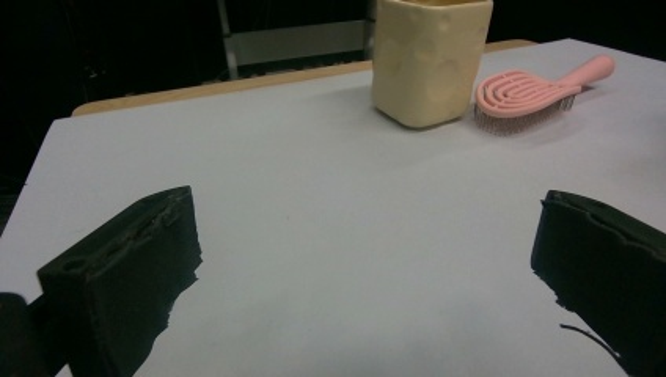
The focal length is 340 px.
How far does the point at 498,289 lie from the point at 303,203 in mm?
136

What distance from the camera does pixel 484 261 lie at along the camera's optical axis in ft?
0.675

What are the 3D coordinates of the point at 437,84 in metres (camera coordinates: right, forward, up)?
(0.094, 0.306, 0.094)

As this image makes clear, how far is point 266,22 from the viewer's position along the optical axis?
164.2 centimetres

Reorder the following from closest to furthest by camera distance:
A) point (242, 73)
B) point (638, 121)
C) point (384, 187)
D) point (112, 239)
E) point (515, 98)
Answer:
point (112, 239) → point (384, 187) → point (515, 98) → point (638, 121) → point (242, 73)

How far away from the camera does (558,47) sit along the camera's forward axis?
570mm

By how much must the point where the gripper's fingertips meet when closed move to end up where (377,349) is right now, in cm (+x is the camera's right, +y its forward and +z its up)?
(1.2, 4.9, -6.9)

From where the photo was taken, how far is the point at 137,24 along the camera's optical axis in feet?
4.774

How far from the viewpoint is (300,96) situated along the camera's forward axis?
40.7cm

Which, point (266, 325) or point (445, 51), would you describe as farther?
point (445, 51)

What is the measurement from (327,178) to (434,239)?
3.81 inches

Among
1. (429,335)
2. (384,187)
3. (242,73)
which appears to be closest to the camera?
(429,335)

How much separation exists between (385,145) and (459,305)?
169mm

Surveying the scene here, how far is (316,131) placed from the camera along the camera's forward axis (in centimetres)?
33.7

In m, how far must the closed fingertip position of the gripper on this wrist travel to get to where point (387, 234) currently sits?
0.115

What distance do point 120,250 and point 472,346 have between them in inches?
6.32

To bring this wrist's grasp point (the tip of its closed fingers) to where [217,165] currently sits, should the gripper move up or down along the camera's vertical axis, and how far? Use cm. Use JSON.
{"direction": "up", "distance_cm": 2.7}

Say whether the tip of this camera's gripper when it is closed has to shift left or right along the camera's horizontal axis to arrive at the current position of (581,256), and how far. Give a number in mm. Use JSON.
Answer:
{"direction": "right", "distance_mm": 45}

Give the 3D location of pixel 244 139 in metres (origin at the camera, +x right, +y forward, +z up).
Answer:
(-0.084, 0.324, 0.047)

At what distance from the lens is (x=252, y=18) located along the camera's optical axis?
5.274ft

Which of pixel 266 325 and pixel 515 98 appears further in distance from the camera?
pixel 515 98

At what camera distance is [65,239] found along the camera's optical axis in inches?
8.66

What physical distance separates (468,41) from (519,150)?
10.7 centimetres

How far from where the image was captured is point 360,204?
24.7 centimetres

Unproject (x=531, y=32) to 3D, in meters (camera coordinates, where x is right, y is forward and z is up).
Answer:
(0.689, 1.173, 0.544)

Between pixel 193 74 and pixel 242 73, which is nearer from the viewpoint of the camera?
pixel 193 74

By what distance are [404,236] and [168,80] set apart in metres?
1.688
